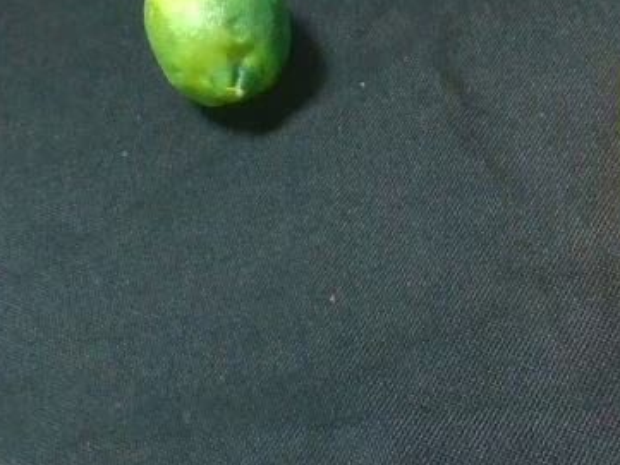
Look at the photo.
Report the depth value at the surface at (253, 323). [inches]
13.2
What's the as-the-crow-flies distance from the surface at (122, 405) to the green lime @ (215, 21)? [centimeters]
13.0
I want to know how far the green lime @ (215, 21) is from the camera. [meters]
0.352
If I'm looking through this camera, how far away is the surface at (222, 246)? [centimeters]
35.5
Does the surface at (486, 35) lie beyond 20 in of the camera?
no
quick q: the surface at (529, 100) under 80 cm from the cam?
yes
